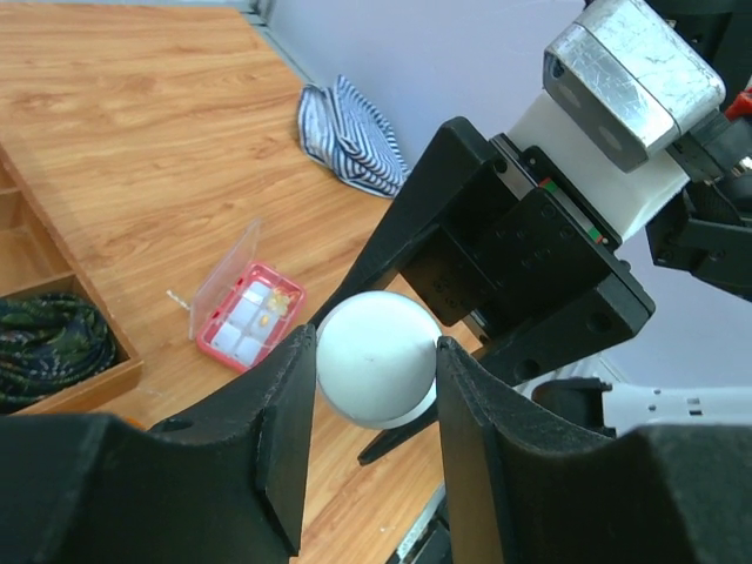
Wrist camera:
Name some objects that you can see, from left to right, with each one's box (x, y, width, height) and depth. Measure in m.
- wooden box: [0, 148, 142, 266]; 0.371 m
- dark green camouflage cloth: [0, 293, 116, 119]; 0.290 m
- red plastic box: [192, 223, 114, 149]; 0.442 m
- blue striped cloth: [297, 75, 112, 122]; 0.632 m

